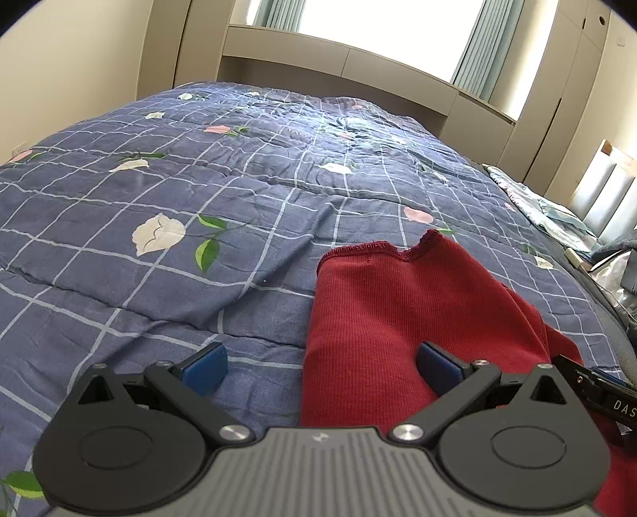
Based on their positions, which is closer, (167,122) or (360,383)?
(360,383)

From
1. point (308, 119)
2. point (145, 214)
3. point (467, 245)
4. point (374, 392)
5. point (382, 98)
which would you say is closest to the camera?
point (374, 392)

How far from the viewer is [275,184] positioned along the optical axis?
0.329 metres

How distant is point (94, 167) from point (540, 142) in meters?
2.265

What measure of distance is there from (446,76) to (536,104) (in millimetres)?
697

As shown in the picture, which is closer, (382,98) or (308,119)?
(308,119)

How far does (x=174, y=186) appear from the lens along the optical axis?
26.4 centimetres

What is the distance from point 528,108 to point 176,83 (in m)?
2.182

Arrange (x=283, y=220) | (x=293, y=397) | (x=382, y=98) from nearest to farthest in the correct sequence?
(x=293, y=397) → (x=283, y=220) → (x=382, y=98)

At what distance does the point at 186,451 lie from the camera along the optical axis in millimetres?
50

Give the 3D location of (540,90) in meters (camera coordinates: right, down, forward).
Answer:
(1.408, -1.196, 1.224)

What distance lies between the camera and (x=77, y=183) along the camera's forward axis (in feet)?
0.745

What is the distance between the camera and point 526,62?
4.090 ft

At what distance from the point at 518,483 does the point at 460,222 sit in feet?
1.300

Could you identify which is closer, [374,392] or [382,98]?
[374,392]

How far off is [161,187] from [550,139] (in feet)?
7.411

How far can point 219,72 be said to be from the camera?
131.9 centimetres

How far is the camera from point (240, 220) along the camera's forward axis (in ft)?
0.803

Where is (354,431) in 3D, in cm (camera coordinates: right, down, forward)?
(0.7, 3.6, 6.1)

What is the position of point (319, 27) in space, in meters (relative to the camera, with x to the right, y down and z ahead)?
(-0.017, -1.683, 1.480)

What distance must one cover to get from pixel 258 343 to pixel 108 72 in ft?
5.674

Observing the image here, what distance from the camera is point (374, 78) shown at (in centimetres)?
135.2

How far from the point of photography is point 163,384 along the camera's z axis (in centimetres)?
7.7
